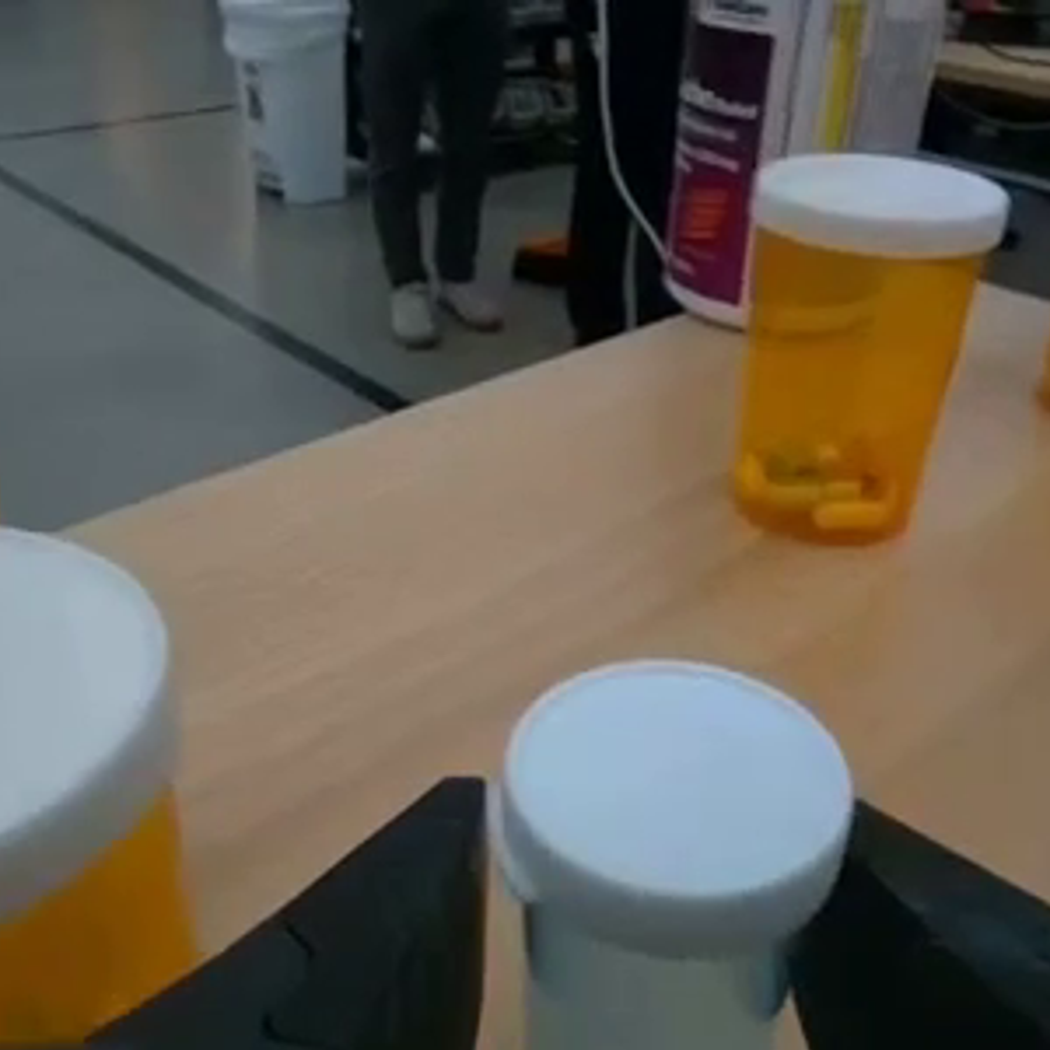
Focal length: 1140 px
Question: If the orange vial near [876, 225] were pushed sideways toward the image's nearest edge, would it go right or left?
A. left B. right
Answer: B. right

Question: If you were moving the orange vial instead, would you move it left or right, as the camera sees it, to put it dead centre?
A. left B. right
Answer: A. left

